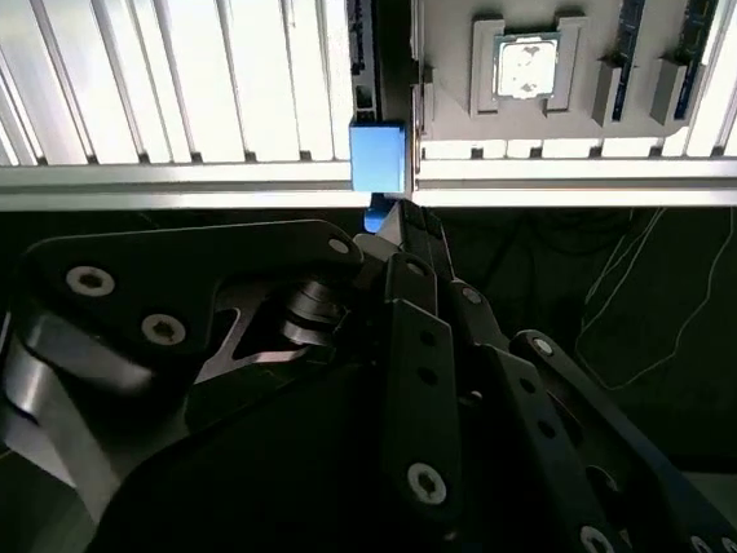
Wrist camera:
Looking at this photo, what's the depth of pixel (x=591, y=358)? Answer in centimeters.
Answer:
~151.3 cm.
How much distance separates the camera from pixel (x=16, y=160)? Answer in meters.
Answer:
~0.381 m.
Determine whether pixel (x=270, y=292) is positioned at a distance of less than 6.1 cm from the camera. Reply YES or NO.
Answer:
NO.
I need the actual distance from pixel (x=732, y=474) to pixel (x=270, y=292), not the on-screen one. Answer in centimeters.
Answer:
~218.9 cm.
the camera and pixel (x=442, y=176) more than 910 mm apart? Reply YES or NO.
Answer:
NO.
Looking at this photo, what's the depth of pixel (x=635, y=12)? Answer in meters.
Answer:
~0.273 m.
